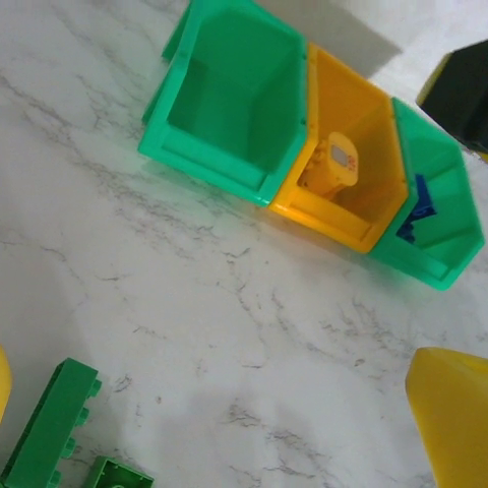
Query: I'm the arm. In my wrist camera, how far is the green lego at (46,441) above or below where I'm pointing?
Result: 11.0 cm down
Query: Compute the distance from the fingertips to the yellow-orange container at (349,107).
Result: 40.7 cm
Query: how much further does the gripper need to advance to be level with the green lego at (46,441)
Result: 5.2 cm
Query: On which side, left or right, of the fingers is the green lego at (46,441)?
Result: Left
